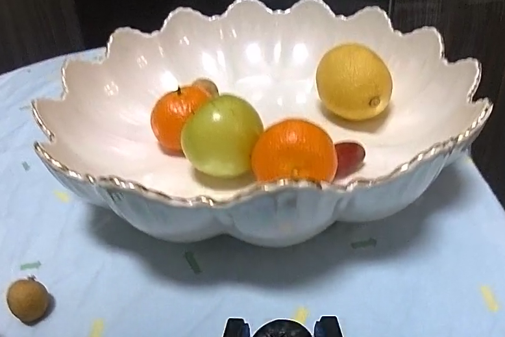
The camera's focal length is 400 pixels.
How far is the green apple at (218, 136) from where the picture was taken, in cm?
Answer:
about 21.1 centimeters
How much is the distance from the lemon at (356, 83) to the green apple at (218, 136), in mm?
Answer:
about 103 millimeters
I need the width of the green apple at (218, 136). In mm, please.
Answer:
about 41 millimeters
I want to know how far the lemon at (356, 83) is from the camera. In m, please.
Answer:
about 0.250 meters
